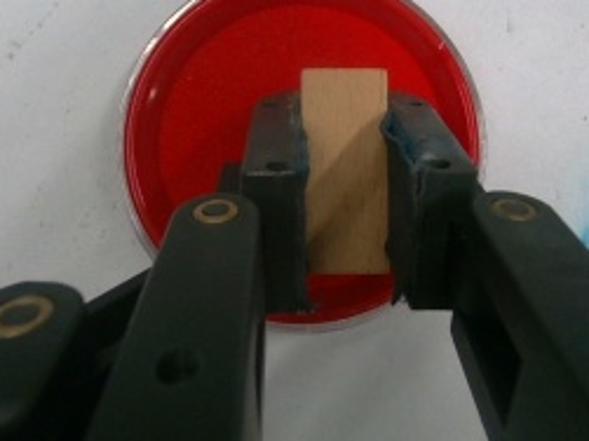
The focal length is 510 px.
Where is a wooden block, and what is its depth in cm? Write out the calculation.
Pixel: (343, 92)
Opposite edges: (343, 68), (345, 272)
Size in pixels = sqrt((345 - 343)^2 + (272 - 68)^2) = 204 px
Physical size: about 3.9 cm
Depth = focal length * physical size / size in pixels = 510 * 3.9 / 204 = 9.8 cm
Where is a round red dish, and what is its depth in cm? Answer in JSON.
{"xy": [289, 19], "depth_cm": 11.2}
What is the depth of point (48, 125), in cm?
12.1
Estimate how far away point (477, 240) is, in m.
0.075
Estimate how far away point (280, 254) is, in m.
0.081
